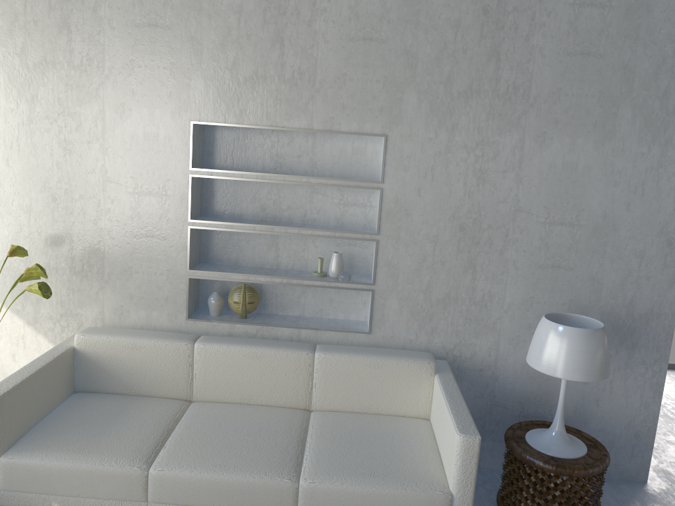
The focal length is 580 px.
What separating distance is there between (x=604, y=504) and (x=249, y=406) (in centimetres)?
177

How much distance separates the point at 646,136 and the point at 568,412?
1.41 m

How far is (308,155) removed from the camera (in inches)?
118

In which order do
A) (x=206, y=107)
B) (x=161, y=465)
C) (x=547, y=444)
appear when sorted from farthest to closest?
(x=206, y=107) → (x=547, y=444) → (x=161, y=465)

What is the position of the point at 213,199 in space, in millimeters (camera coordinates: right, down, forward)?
(-651, -281, 3062)

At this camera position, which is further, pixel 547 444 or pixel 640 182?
pixel 640 182

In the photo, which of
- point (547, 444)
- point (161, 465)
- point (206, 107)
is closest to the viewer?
point (161, 465)

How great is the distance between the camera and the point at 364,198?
3039 mm

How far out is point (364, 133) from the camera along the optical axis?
277cm

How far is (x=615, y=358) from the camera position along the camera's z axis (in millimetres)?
2927

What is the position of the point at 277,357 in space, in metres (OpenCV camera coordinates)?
(-0.28, 0.49, 2.72)

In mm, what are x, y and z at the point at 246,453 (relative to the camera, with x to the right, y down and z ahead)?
(-362, 795, 2316)

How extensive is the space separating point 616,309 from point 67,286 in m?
2.74

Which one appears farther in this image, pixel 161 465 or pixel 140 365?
pixel 140 365

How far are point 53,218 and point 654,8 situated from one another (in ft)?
9.83

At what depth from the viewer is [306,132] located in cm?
299

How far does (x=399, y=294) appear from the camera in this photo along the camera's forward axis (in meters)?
2.90

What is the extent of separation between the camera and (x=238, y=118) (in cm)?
278

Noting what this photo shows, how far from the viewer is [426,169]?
2792 millimetres

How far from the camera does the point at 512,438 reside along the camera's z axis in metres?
2.65

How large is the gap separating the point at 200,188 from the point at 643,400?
2.50 meters

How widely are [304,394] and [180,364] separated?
0.60m
